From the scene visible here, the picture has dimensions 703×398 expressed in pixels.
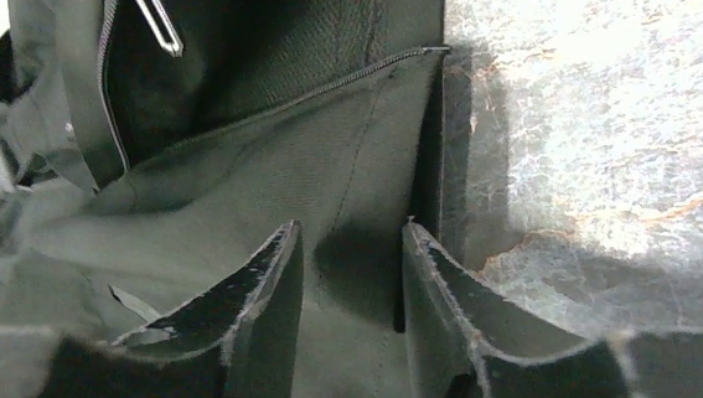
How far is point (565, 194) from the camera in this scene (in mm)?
138

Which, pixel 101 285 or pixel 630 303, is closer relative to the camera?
pixel 630 303

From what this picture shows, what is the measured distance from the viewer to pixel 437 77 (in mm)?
165

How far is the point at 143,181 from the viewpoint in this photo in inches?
9.88

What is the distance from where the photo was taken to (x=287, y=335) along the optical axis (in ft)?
0.336

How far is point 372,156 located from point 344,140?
0.052 feet

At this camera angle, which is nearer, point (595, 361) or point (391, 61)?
point (595, 361)

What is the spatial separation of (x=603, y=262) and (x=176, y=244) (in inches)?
6.49

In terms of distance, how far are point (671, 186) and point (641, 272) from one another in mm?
21

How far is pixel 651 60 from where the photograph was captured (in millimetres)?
123

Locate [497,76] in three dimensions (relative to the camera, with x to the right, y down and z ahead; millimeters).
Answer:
(43, -36, 155)

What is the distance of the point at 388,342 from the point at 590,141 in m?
0.087

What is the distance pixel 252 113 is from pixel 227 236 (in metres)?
0.055

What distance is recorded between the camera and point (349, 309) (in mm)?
173

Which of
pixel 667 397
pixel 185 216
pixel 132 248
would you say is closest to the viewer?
pixel 667 397

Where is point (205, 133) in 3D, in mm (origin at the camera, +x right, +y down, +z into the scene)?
(-65, -30, 239)

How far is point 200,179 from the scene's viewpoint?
0.231 m

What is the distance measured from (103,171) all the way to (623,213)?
0.683ft

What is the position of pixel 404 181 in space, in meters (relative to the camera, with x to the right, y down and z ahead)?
(0.016, -0.005, 0.160)

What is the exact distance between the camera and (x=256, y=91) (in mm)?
230

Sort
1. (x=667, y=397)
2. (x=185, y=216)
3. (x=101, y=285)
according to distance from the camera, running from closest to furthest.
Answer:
1. (x=667, y=397)
2. (x=185, y=216)
3. (x=101, y=285)

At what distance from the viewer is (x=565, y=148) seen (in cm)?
13.8

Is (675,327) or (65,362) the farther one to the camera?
(675,327)
